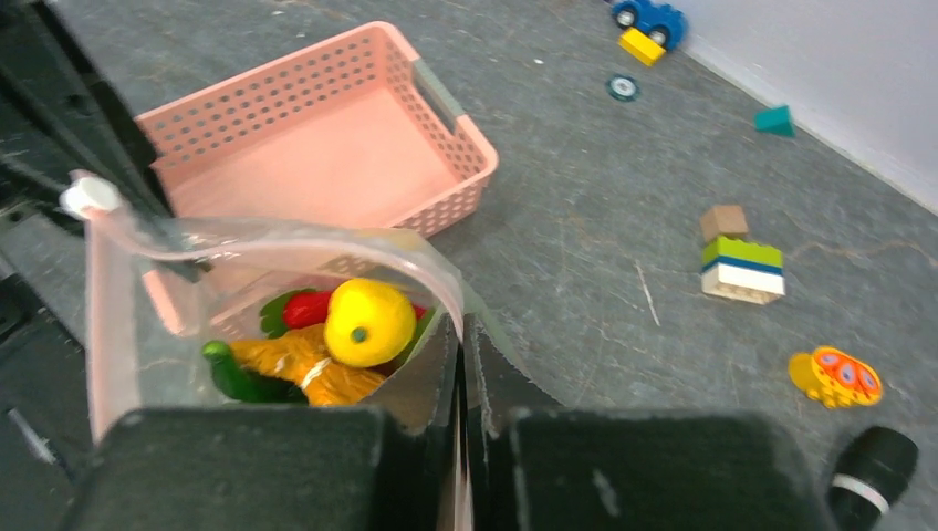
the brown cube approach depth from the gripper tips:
0.26 m
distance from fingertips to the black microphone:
0.44 m
